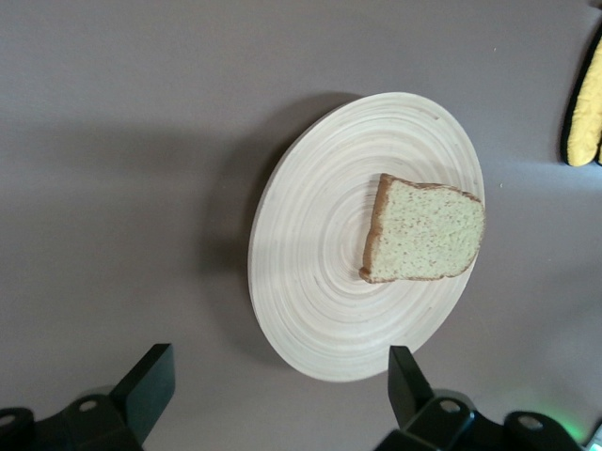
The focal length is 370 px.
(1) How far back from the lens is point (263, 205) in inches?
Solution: 11.8 inches.
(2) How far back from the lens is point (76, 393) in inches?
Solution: 11.8 inches.
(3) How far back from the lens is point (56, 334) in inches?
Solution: 11.1 inches.
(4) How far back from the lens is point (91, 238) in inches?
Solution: 11.0 inches.
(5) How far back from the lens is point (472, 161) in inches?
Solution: 16.2 inches.
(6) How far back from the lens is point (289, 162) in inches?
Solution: 11.9 inches.
